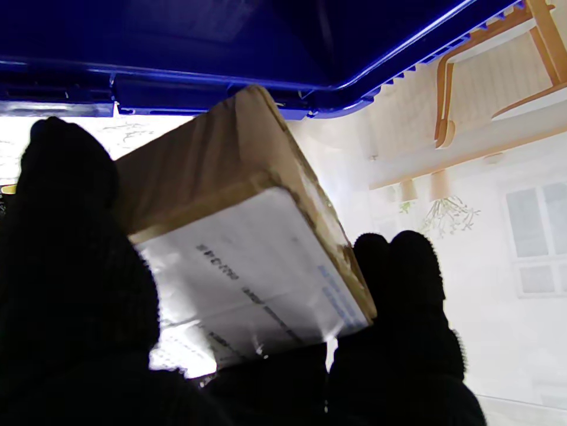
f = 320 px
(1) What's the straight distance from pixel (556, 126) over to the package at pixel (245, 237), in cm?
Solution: about 54.5 centimeters
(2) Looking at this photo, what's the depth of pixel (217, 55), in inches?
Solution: about 8.1 inches
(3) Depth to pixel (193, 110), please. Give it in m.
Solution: about 0.204 meters
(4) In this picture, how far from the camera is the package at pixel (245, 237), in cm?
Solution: about 8.0 centimeters
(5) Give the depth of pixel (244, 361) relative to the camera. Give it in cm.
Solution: about 12.2 centimeters
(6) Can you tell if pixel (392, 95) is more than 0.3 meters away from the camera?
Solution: yes
